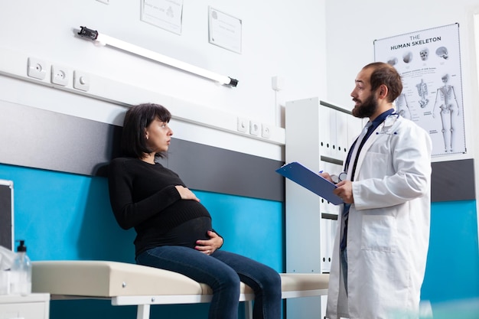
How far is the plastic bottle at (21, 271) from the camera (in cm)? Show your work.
Edge pixels: (21, 240), (21, 295)
Physical size ≈ 15.4 cm
Apparent size = 295 - 240 = 55 px
Focal length ≈ 560 px
Depth = focal length × physical size / apparent size = 560 × 15.4 / 55 = 156.8 cm
